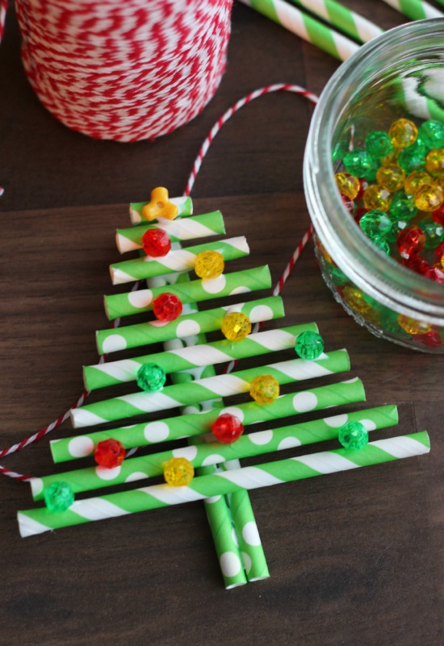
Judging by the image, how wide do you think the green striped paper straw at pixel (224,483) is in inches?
approximately 0.2 inches
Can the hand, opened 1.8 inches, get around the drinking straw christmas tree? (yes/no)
no
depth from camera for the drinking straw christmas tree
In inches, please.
approximately 11.8 inches
